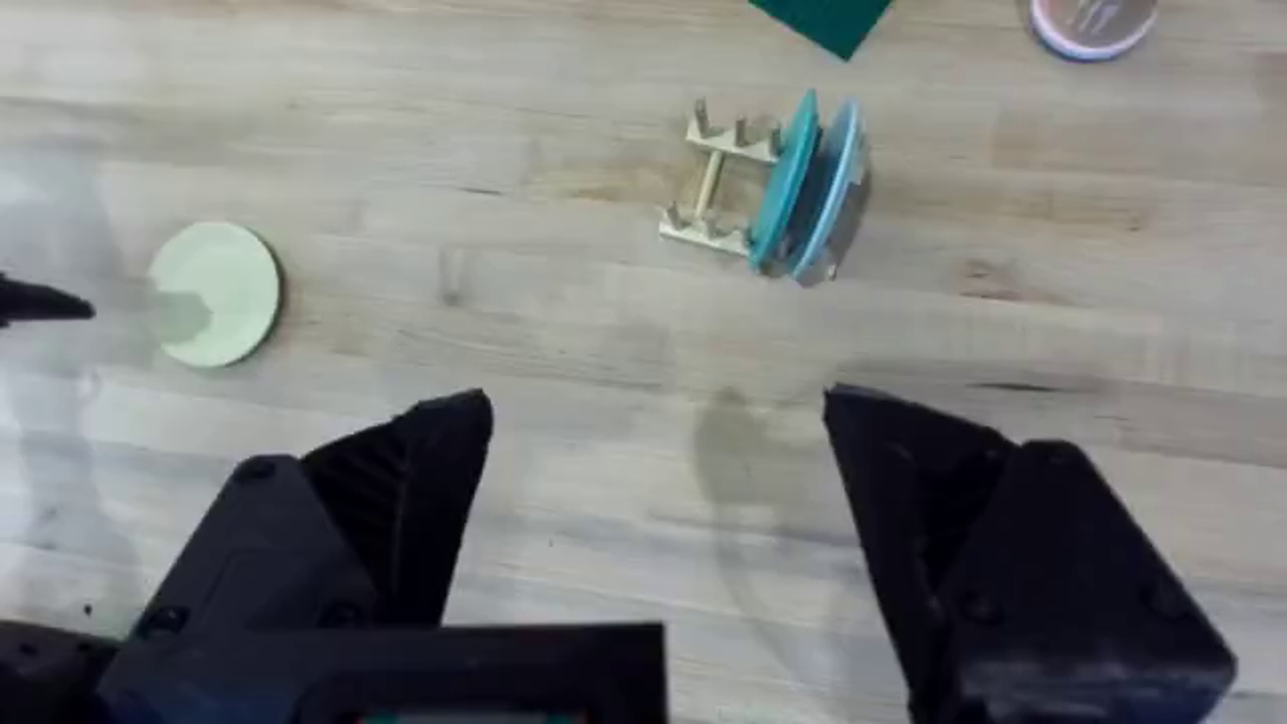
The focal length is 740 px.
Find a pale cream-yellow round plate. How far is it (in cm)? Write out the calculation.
Location: (212, 272)
Opposite edges: (210, 221), (218, 364)
Apparent span = sqrt((218 - 210)^2 + (364 - 221)^2) = 143 px
Physical span: about 11.5 cm
Depth = focal length * physical span / apparent span = 740 * 11.5 / 143 = 59.5 cm
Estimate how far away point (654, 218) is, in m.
0.540
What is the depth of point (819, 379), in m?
0.514
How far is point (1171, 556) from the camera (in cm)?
47.4
